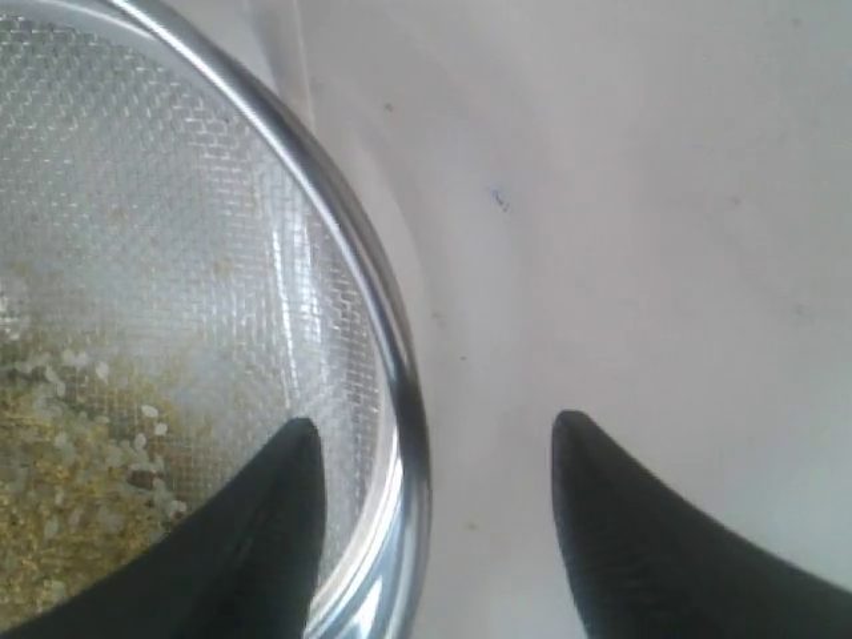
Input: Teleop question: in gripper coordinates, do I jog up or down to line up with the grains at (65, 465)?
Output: down
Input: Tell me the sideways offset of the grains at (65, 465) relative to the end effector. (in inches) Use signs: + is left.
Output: 4
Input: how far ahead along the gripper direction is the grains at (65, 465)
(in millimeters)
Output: 44
